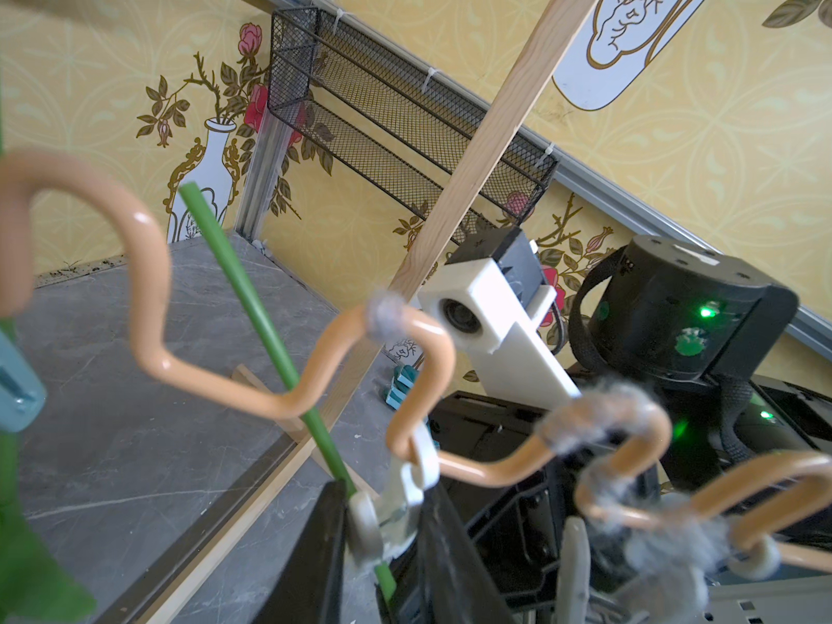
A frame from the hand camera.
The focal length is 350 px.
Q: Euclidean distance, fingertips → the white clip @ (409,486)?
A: 1.6 cm
